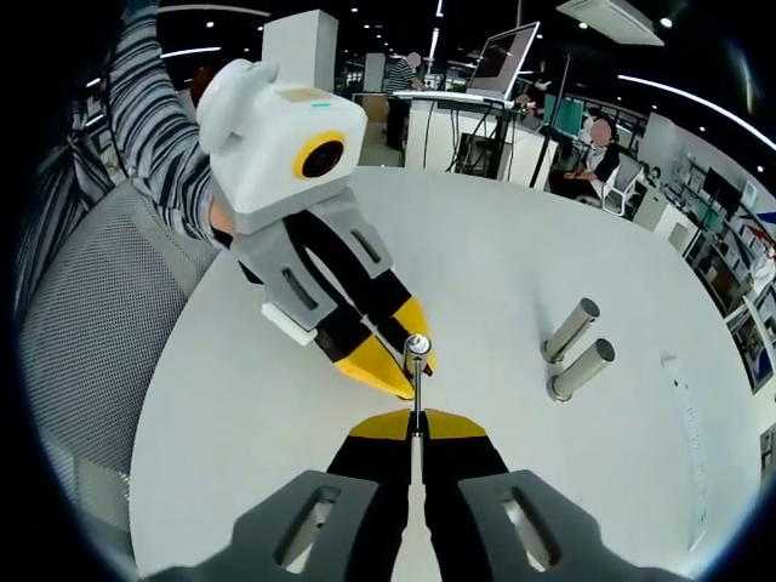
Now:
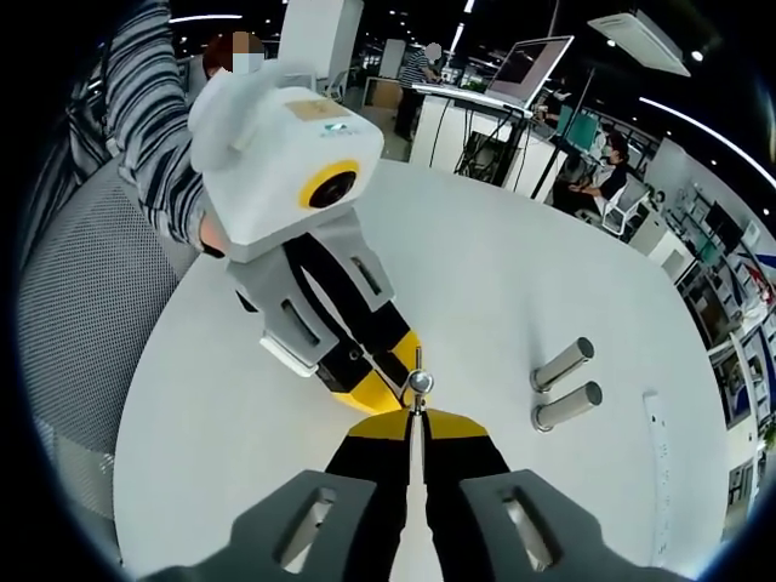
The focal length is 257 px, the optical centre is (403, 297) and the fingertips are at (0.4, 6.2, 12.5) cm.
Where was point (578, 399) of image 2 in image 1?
[590, 359]
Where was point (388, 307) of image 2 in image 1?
[388, 274]
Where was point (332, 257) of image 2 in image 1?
[331, 231]
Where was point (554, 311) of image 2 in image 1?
[558, 283]
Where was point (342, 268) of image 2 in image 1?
[341, 240]
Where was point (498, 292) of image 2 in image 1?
[499, 272]
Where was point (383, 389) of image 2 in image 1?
[384, 356]
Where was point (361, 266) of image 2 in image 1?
[360, 238]
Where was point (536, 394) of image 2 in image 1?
[549, 365]
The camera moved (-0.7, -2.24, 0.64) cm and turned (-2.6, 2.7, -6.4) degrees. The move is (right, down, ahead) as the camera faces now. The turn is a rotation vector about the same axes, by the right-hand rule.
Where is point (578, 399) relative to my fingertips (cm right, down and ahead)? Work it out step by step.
Same point in image 1: (590, 359)
Lens distortion: too large to triangulate
Estimated depth ≈ 13.9 cm
Right of the camera ≈ 12.2 cm
Down from the camera ≈ 7.1 cm
Offset = (right, down, depth) − fingertips = (12.2, 7.1, 13.9) − (0.4, 6.2, 12.5) = (11.8, 0.9, 1.4) cm
Between the fingers? no
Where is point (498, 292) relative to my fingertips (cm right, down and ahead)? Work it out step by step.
Same point in image 1: (499, 272)
Lens distortion: small
Corrected for the turn = (499, 272) rotated by (2.6, -2.7, 6.4) degrees = (489, 271)
Parallax in y = 271 − 292 = -21 px
Pixels from centre = 271 − 297 = -26 px
Depth = (focal length × move down − pixels from centre × move ahead) ÷ parallax = (257 × (-2.24) − (-26) × 0.64) ÷ (-21) = (-575.68 − (-16.64)) ÷ (-21) = -559.04 ÷ (-21) = 26.6 cm
Right of the camera ≈ 10.3 cm
Down from the camera ≈ -0.5 cm
Offset = (right, down, depth) − fingertips = (10.3, -0.5, 26.6) − (0.4, 6.2, 12.5) = (9.9, -6.7, 14.1) cm
Between the fingers? no
